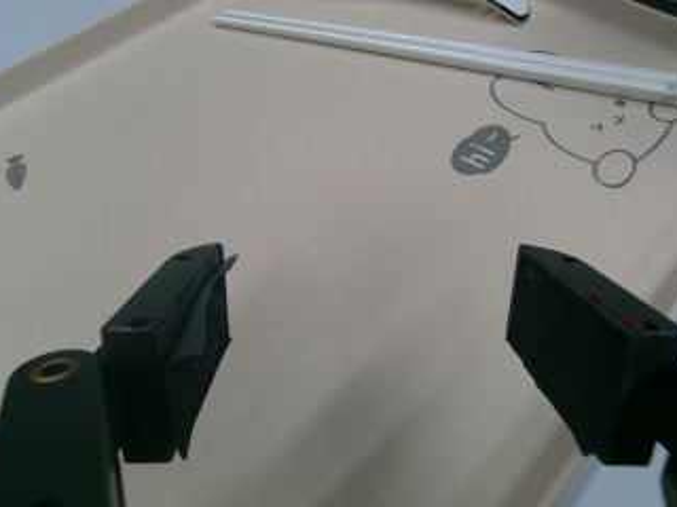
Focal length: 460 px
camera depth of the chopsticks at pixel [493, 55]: 8.4 inches
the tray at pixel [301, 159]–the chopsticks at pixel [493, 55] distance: 4.1 inches
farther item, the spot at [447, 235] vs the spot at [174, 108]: The spot at [174, 108]
